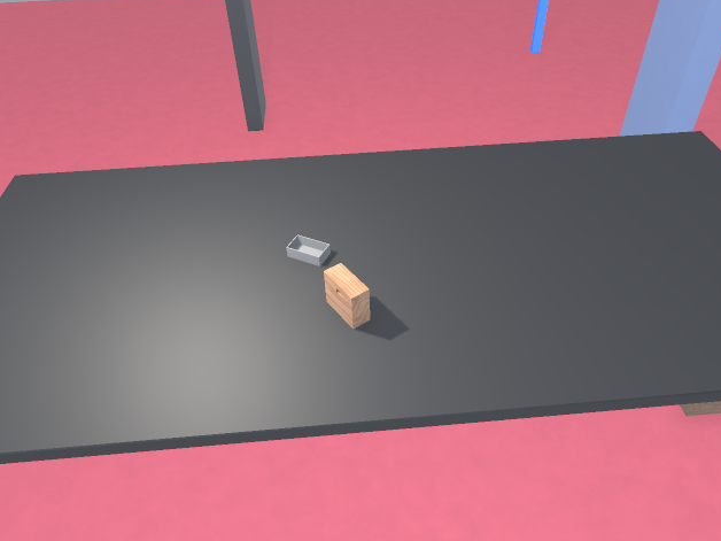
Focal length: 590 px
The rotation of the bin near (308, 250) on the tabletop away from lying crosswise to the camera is 26 degrees.
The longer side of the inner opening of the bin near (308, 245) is 74 mm.
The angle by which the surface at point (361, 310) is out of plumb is 0 degrees.
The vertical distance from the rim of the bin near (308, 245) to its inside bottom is 23 mm.
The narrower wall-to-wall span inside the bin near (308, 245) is 42 mm.
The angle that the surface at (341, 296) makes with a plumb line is 3 degrees.
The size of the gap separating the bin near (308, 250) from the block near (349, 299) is 92 mm.
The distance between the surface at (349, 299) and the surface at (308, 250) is 245 mm.
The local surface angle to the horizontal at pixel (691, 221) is 0 degrees.
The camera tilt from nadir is 48 degrees.
